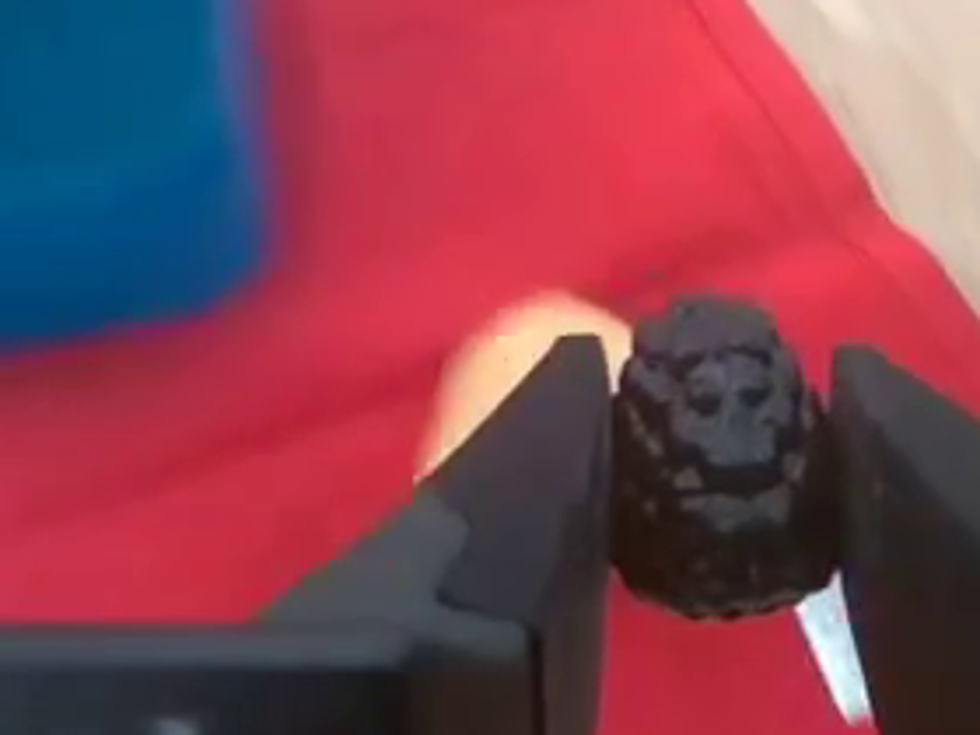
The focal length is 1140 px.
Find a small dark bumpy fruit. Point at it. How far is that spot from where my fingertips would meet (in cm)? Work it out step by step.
Where the fingertips would meet: at (713, 430), depth ~ 10.9 cm
Small dark bumpy fruit: at (722, 453), depth ~ 9.5 cm
Forward = object depth - fingertip depth = 9.5 - 10.9 = -1.4 cm
Right of the fingertips ~ -0.1 cm
Down from the fingertips ~ 0.0 cm
Straight-line distance = sqrt(forward**2 + right**2 + down**2) = sqrt((-1.4)**2 + (-0.1)**2 + 0.0**2) = 1.4 cm
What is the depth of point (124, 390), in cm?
25.4
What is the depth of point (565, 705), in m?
0.079
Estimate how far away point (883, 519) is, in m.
0.083
